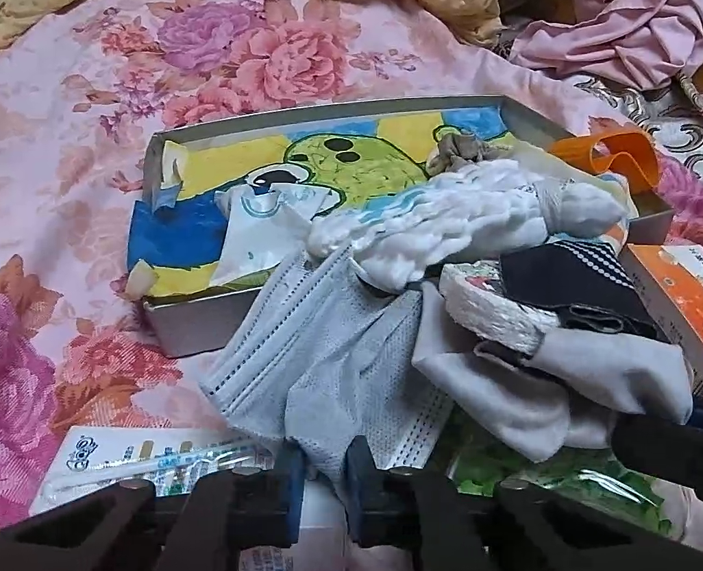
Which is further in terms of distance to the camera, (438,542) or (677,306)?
(677,306)

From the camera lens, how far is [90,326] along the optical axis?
9.95 inches

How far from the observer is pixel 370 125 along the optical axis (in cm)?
46.4

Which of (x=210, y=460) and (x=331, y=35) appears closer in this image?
(x=210, y=460)

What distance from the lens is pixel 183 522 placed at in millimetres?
75

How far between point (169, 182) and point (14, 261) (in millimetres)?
160

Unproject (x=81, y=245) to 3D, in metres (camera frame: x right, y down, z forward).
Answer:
(-0.177, -0.029, 0.305)

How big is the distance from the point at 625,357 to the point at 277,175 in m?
0.33

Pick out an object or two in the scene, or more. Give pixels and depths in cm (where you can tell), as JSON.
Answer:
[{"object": "white carton", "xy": [140, 464], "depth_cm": 16.0}, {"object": "white fluffy cloth", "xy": [455, 225], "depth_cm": 17.9}, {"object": "orange band", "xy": [621, 156]}, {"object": "grey face mask", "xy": [318, 362], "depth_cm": 15.7}, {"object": "shallow tray", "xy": [196, 327], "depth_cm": 24.4}]

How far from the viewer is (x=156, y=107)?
1.548 ft

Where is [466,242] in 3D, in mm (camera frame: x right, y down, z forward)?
(40, -15, 177)

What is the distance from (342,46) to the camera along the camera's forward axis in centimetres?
57.2

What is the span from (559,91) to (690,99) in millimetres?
150

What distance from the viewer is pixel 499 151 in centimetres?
35.5

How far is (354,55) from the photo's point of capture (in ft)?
1.87

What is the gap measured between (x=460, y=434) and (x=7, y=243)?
274mm

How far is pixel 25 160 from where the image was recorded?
1.159 ft

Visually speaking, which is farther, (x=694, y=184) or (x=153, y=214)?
(x=694, y=184)
